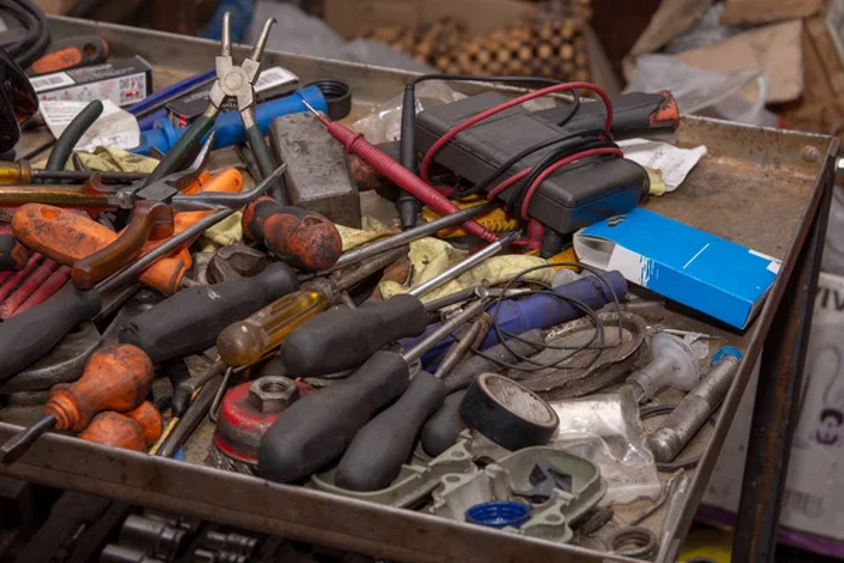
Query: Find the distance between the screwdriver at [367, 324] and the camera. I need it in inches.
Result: 41.3
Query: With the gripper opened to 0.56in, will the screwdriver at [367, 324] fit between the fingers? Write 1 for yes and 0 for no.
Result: 0
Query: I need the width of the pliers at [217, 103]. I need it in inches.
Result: 2.6
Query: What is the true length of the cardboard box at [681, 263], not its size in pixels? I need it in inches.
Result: 5.7
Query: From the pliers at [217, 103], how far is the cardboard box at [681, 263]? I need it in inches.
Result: 15.1
